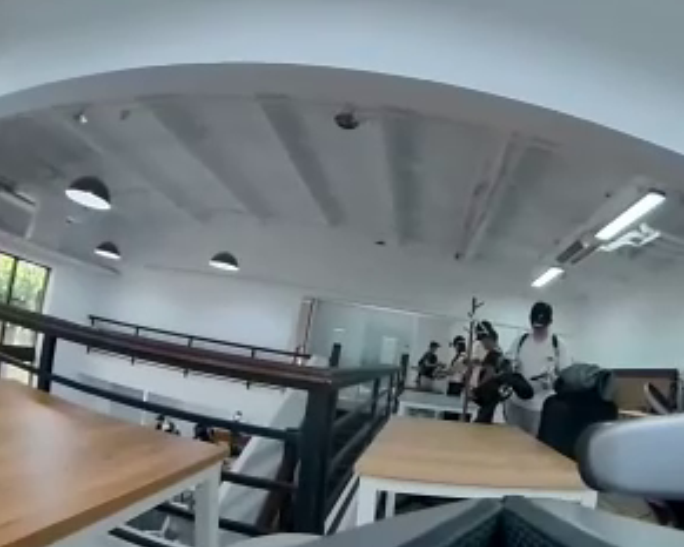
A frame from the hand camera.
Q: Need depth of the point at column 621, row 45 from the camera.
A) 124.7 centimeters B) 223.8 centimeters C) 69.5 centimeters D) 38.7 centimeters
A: A)
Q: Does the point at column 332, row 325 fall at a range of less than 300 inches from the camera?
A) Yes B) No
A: A)
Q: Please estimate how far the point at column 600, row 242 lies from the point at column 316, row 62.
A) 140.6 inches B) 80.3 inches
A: A)
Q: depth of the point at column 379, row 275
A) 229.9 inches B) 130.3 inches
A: A)
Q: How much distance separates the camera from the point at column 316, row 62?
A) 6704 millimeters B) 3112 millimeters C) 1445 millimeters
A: C)
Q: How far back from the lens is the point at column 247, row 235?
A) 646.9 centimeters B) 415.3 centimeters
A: A)
